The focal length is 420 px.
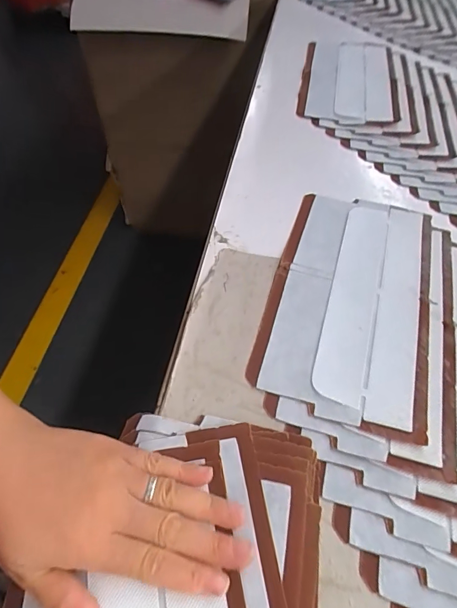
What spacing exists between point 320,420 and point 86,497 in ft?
0.496

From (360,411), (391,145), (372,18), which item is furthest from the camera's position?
(372,18)

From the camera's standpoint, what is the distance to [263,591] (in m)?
0.215

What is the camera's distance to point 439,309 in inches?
12.94

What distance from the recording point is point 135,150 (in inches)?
53.81

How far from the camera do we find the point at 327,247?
14.53 inches

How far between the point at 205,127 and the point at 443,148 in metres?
0.837

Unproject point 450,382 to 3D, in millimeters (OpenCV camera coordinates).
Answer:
(155, 55, 290)

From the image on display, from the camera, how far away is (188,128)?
119.0 centimetres

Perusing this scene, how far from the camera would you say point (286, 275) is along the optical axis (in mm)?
353

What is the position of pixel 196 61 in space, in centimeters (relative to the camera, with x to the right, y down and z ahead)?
(-7.1, -53.2, 90.9)

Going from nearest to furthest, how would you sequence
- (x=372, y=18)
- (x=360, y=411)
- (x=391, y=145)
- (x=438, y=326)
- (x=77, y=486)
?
(x=77, y=486) < (x=360, y=411) < (x=438, y=326) < (x=391, y=145) < (x=372, y=18)

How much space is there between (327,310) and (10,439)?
0.769ft

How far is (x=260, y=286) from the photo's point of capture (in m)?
0.351

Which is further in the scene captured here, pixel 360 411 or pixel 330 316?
pixel 330 316

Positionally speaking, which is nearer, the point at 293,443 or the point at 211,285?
the point at 293,443

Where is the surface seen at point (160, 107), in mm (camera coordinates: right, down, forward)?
(-186, -540, 1141)

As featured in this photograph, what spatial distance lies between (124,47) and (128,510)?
985mm

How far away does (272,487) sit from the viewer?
0.247 metres

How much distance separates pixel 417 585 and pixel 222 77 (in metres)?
0.997

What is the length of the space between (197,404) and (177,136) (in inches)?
43.81

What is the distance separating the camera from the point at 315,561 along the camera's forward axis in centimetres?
23.1

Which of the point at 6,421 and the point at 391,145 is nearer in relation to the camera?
the point at 6,421
